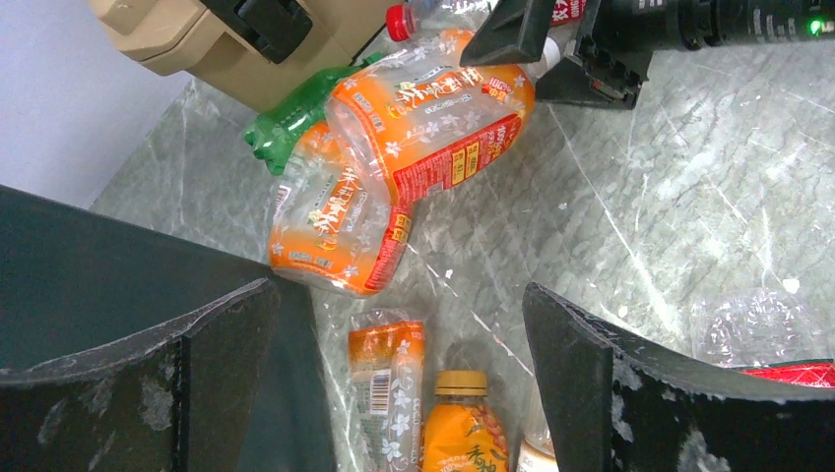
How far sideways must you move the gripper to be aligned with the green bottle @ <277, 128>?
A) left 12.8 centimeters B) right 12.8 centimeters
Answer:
A)
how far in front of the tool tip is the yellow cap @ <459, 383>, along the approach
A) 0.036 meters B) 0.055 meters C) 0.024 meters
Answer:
A)
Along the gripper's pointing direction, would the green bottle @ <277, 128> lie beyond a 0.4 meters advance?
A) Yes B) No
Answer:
B)
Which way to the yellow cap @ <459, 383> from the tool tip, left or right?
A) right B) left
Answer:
A)
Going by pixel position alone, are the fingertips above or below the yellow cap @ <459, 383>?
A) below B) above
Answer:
B)
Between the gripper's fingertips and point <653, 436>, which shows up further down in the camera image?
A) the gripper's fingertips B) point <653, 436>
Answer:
B)
